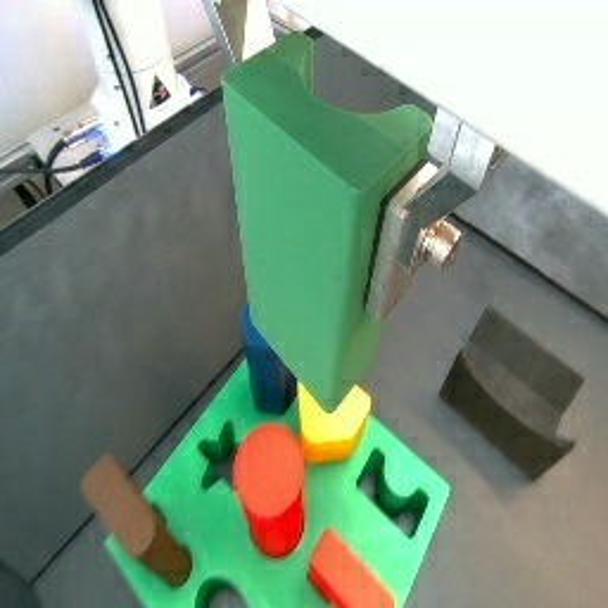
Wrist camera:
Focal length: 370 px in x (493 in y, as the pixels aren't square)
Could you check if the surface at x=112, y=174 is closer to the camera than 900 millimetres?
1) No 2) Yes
2
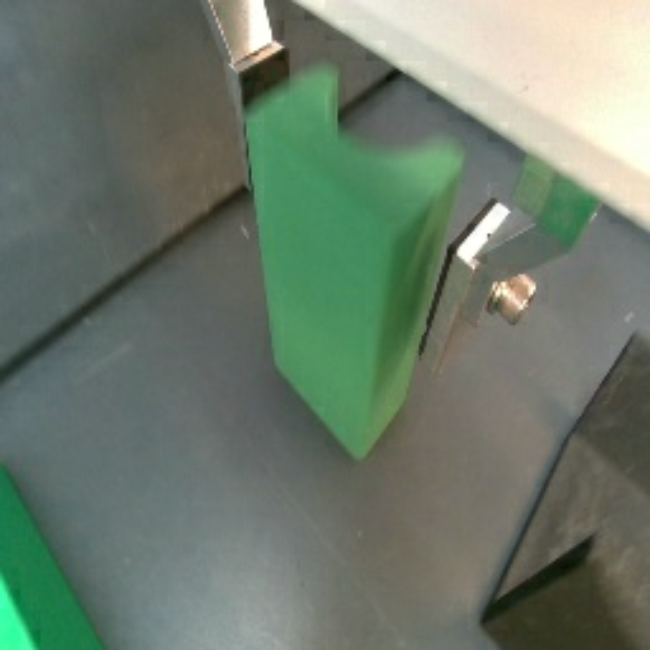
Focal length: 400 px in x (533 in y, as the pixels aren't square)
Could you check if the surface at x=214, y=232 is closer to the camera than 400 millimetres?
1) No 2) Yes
2
